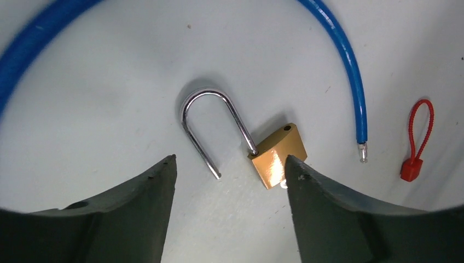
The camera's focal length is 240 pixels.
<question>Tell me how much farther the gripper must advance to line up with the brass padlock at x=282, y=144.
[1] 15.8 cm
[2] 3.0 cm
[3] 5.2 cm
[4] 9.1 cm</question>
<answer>3</answer>
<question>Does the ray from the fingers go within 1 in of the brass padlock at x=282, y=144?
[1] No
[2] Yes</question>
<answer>1</answer>
